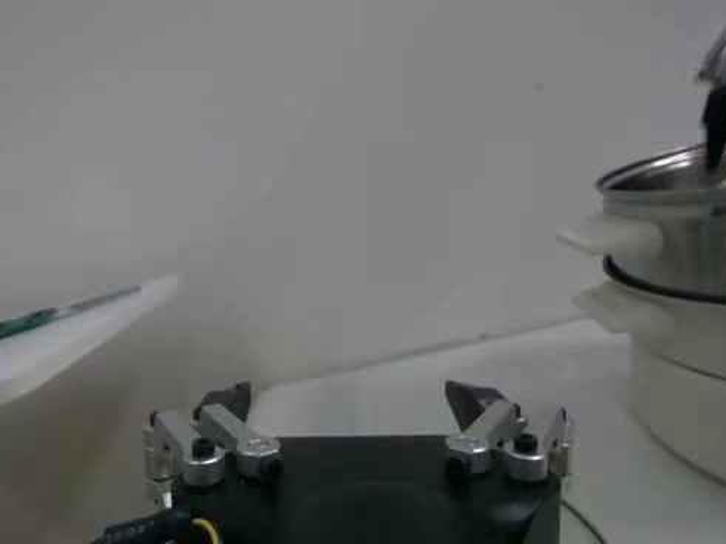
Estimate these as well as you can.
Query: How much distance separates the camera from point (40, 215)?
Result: 65.8 cm
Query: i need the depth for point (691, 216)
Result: 31.3 cm
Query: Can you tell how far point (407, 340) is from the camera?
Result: 71.7 cm
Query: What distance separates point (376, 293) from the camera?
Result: 69.8 cm
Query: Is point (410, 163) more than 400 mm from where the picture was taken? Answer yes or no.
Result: yes
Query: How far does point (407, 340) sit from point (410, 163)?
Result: 25.2 cm
